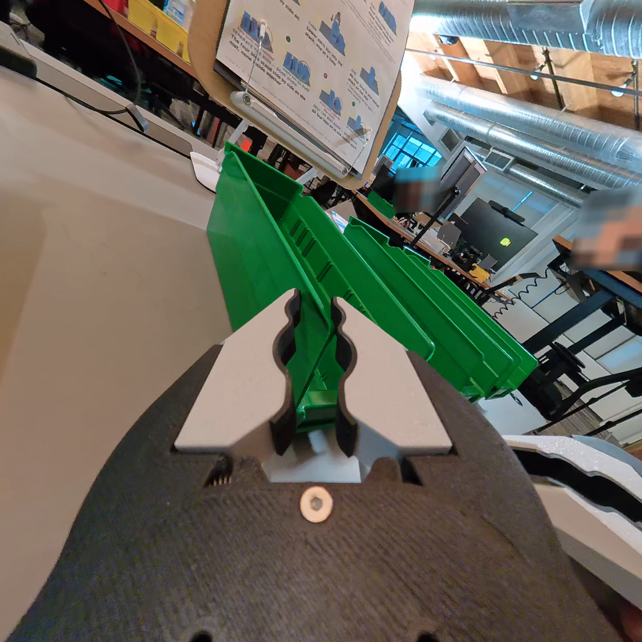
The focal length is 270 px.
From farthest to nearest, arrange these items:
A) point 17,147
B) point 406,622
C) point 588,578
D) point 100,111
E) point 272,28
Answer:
point 100,111 > point 272,28 > point 17,147 > point 588,578 > point 406,622

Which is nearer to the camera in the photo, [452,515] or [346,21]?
[452,515]

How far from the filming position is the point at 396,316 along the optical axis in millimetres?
217

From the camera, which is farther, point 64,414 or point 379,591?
point 64,414

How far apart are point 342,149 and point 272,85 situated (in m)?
0.145

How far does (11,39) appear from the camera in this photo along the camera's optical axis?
0.361 metres

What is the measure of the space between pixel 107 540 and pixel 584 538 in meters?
0.149

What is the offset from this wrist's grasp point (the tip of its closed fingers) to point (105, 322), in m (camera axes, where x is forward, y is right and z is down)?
(0.023, -0.141, 0.015)

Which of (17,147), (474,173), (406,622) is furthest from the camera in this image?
(474,173)

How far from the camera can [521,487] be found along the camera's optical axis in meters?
0.057

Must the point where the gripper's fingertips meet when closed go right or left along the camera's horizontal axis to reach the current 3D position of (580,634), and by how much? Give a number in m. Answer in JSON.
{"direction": "right", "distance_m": 0.037}

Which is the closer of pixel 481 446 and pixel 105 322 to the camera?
pixel 481 446

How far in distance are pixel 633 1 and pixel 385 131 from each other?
3051 millimetres

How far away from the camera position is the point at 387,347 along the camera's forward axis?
0.096m

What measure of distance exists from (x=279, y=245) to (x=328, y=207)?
5111 mm

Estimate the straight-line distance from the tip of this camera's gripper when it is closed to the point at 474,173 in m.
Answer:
1.618

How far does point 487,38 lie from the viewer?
2.981 meters

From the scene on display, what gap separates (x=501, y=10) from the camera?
8.420 ft

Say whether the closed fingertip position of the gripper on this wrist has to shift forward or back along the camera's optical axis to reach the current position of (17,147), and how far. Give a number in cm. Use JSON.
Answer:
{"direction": "forward", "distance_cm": 9.6}

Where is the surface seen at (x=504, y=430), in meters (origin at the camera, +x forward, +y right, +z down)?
(0.425, 0.289, 0.173)

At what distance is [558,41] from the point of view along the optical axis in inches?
94.03

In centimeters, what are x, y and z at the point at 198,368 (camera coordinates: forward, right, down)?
(8.5, -3.9, 1.5)

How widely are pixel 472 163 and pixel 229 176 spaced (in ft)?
4.878

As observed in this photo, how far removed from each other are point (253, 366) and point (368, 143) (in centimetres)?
55.2

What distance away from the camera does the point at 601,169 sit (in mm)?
4125

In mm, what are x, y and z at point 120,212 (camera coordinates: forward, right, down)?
(266, -198, -107)

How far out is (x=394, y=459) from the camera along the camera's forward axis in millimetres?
63
